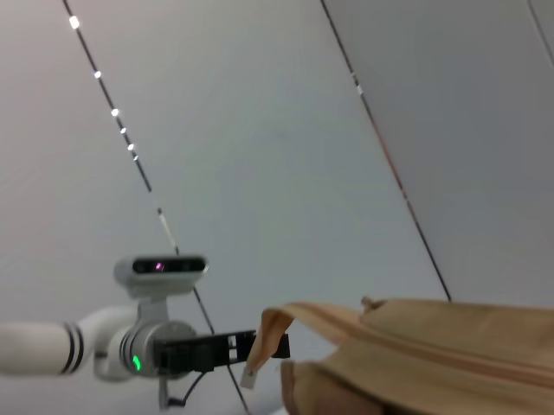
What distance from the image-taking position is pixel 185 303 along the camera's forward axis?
0.880 meters

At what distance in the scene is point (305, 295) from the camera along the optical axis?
36.16 inches

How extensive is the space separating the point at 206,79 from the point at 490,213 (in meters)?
0.507

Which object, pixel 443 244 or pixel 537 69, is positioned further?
pixel 443 244

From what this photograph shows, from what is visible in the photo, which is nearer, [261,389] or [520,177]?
[520,177]

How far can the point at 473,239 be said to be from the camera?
836 mm

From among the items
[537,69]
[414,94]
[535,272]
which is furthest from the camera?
[414,94]

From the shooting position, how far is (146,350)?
51.4 cm

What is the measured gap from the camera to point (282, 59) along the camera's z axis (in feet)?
3.045

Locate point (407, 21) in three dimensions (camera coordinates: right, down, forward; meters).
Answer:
(0.187, -0.283, 0.797)

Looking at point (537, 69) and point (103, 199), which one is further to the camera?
point (103, 199)

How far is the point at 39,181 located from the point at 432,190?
2.107 ft

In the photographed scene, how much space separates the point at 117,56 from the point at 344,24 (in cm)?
40.0

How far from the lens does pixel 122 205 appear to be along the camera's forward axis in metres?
0.866

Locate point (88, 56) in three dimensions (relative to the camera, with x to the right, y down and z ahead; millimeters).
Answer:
(-317, -248, 862)

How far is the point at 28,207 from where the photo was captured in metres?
0.838

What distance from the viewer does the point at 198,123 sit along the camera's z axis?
2.934ft

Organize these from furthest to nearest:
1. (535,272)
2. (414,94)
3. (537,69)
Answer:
1. (414,94)
2. (535,272)
3. (537,69)

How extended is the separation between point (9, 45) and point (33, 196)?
24.2 centimetres

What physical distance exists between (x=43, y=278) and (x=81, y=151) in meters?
0.211

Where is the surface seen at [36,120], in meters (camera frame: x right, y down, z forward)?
(-0.392, -0.141, 0.843)

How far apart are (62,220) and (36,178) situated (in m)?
0.078

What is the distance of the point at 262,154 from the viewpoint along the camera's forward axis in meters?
0.914
